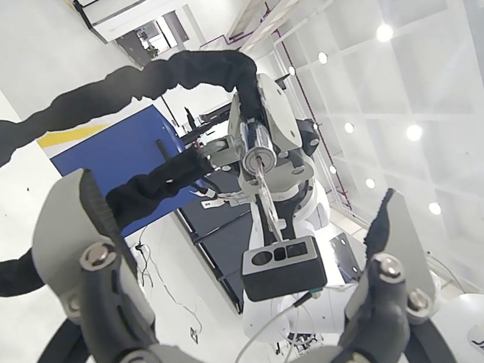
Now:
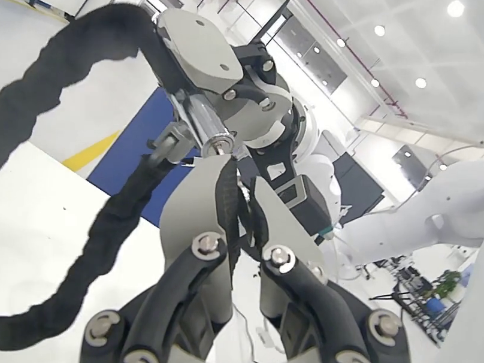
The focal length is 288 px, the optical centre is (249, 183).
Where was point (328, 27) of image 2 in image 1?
[308, 109]
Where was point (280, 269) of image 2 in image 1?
moved
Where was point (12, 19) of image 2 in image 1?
out of view
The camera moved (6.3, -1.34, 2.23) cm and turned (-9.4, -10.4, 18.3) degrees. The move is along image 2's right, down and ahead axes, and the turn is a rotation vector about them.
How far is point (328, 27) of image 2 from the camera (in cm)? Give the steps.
Same point in image 1: (308, 109)
Lens distortion: small
With the camera's turn undone = (308, 109) rotated by (9.4, 10.4, -18.3) degrees = (332, 26)
Shift in x = 332 - 328 = 4 px, too small to triangulate
Depth by eye ≈ 590.0 cm
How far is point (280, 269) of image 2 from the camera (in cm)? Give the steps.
Same point in image 1: it moved, so can't triangulate
Depth by eye ≈ 8.4 cm
